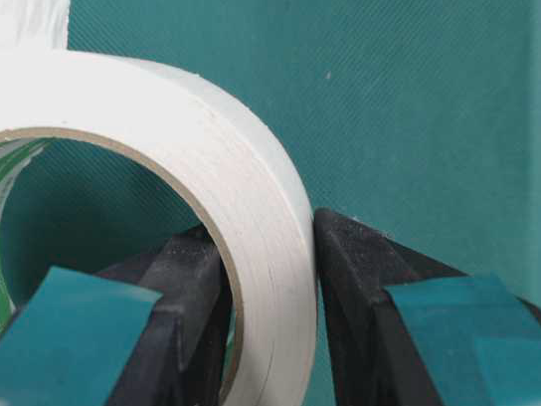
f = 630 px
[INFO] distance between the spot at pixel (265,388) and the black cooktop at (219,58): black cooktop not visible
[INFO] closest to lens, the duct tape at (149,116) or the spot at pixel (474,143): the duct tape at (149,116)
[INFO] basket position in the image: not found
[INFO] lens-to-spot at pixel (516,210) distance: 22 cm
